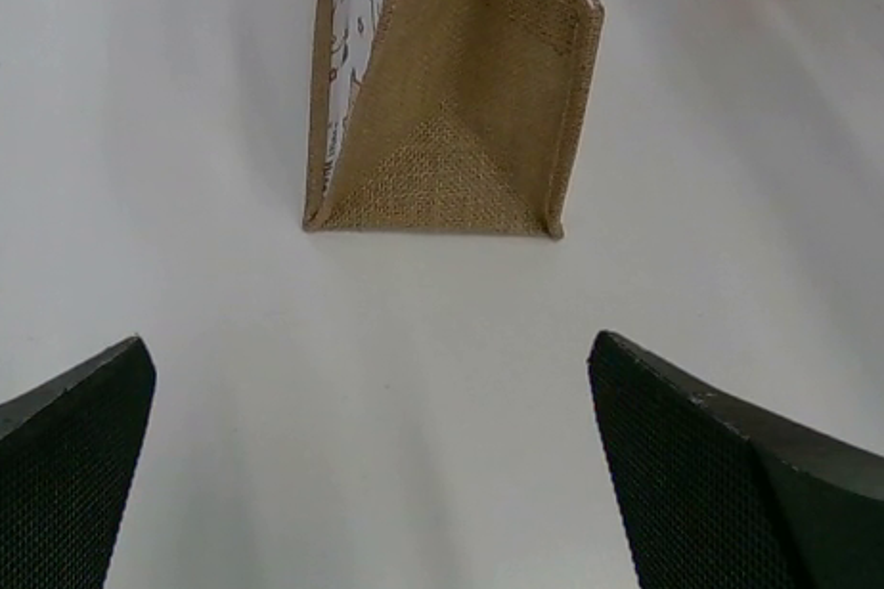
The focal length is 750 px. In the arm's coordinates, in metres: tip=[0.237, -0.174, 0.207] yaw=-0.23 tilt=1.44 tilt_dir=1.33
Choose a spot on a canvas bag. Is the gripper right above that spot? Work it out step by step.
Canvas bag: at (458, 106)
Where the gripper would land: (342, 550)
Gap right in the picture ≈ 0.047 m
Gap up in the picture ≈ 0.178 m
Picture right, in the arm's axes = (cos(yaw), sin(yaw)) = (cos(-0.23), sin(-0.23)) = (0.974, -0.228)
Picture up, in the arm's axes = (-sin(yaw), cos(yaw)) = (0.228, 0.974)
Move = gap right · picture right + gap up · picture up = 0.047 · (0.974, -0.228) + 0.178 · (0.228, 0.974) = (0.086, 0.163) m
New position = tip + move = (0.237, -0.174) + (0.086, 0.163) = (0.323, -0.011) m
Length of the move = √(0.086² + 0.163²) = 0.184 m
Lined up (within 0.02 m)? 0.184 ≥ 0.02, so no
